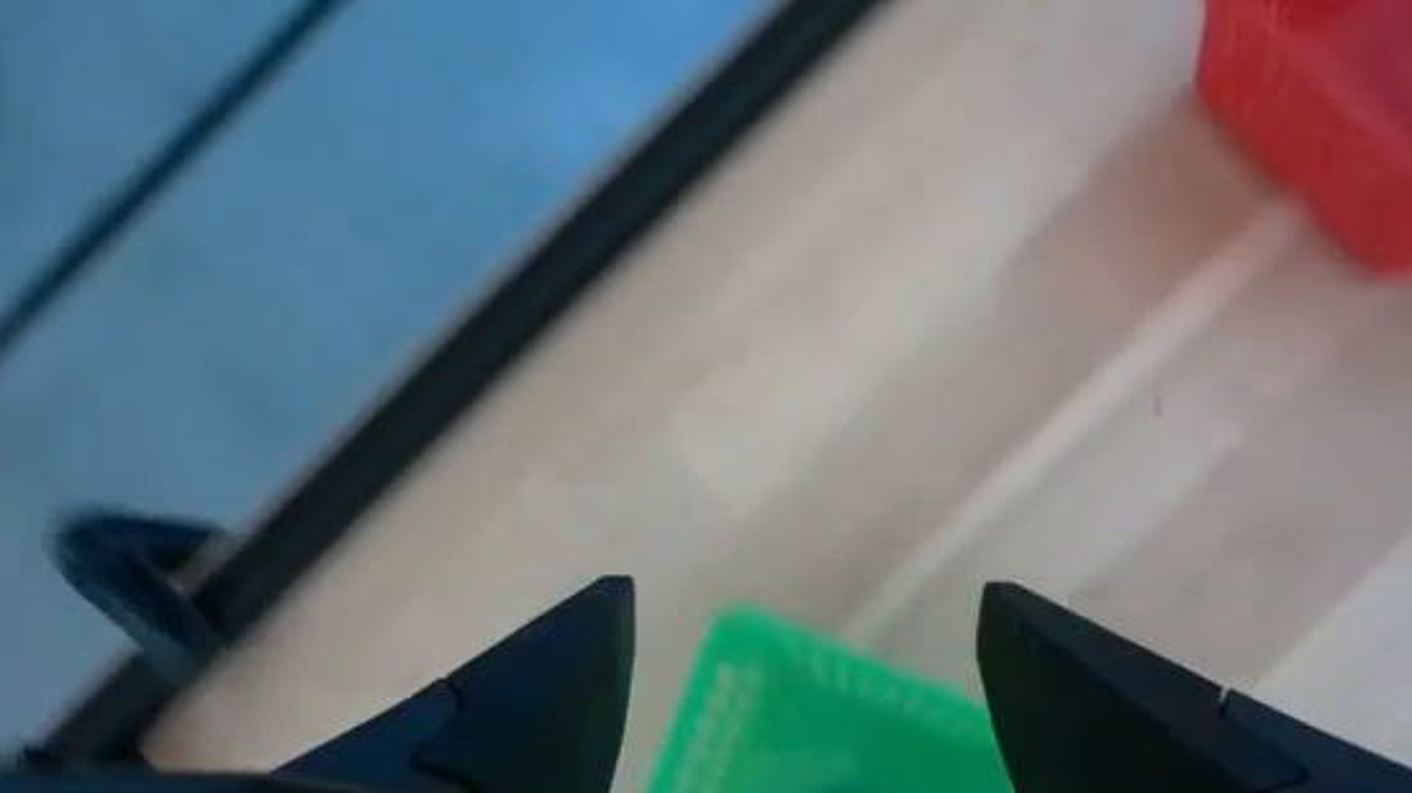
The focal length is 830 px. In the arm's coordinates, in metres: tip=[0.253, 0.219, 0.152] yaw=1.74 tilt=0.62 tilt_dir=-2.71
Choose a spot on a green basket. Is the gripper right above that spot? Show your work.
Green basket: at (812, 732)
Where the gripper would land: (846, 647)
Error right in the image ≈ -0.013 m
Error up in the image ≈ -0.024 m
Image right, in the arm's axes = (cos(yaw), sin(yaw)) = (cos(1.74), sin(1.74)) = (-0.168, 0.986)
Image up, in the arm's axes = (-sin(yaw), cos(yaw)) = (-0.986, -0.168)
Move = error right × image right + error up × image up = -0.013 × (-0.168, 0.986) + (-0.024) × (-0.986, -0.168) = (0.026, -0.009) m
Goal = tip + move = (0.253, 0.219) + (0.026, -0.009) = (0.279, 0.210) m
Distance to move = √(0.026² + (-0.009)²) = 0.028 m
Lined up (within 0.02 m)? 0.028 ≥ 0.02, so no
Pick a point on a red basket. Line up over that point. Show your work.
Red basket: at (1302, 93)
Where the gripper would land: (846, 647)
Error right in the image ≈ 0.128 m
Error up in the image ≈ 0.145 m
Image right, in the arm's axes = (cos(yaw), sin(yaw)) = (cos(1.74), sin(1.74)) = (-0.168, 0.986)
Image up, in the arm's axes = (-sin(yaw), cos(yaw)) = (-0.986, -0.168)
Move = error right × image right + error up × image up = 0.128 × (-0.168, 0.986) + 0.145 × (-0.986, -0.168) = (-0.164, 0.102) m
Goal = tip + move = (0.253, 0.219) + (-0.164, 0.102) = (0.089, 0.321) m
Distance to move = √((-0.164)² + 0.102²) = 0.193 m
Already lined up (within 0.02 m)? 0.193 ≥ 0.02, so no
